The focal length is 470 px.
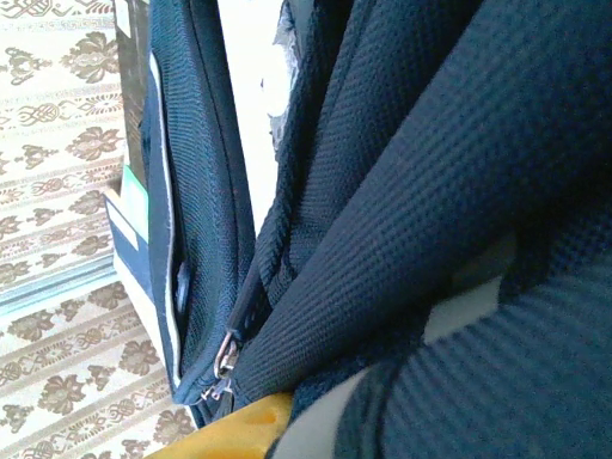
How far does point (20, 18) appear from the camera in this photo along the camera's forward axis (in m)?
0.400

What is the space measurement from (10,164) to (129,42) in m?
0.236

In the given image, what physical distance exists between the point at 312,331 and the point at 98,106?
539 millimetres

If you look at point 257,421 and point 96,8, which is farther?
point 96,8

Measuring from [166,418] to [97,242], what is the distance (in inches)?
13.18

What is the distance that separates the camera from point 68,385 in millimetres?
779

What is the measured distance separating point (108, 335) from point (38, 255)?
199 millimetres

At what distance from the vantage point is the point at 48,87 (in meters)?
0.476

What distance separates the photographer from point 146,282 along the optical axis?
0.671 meters

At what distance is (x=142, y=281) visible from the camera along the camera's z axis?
679 mm

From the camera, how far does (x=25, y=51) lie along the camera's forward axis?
0.430 m

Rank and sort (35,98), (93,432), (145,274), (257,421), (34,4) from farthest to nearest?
(93,432) > (145,274) > (35,98) > (34,4) > (257,421)

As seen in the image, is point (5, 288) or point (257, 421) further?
point (5, 288)

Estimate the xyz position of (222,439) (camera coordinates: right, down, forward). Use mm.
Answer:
(-13, 32, 71)

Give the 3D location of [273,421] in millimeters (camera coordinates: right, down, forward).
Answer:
(-6, 32, 78)

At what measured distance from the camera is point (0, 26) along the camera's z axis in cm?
39.6

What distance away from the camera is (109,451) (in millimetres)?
755

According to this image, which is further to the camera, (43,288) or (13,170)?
(43,288)

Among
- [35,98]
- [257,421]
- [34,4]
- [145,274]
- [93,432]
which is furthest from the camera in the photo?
[93,432]

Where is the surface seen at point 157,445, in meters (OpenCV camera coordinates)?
(-0.255, 0.370, 0.786)

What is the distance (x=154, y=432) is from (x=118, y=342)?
0.173 meters

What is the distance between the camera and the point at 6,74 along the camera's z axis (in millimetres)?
437

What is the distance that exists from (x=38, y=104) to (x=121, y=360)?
50.7cm
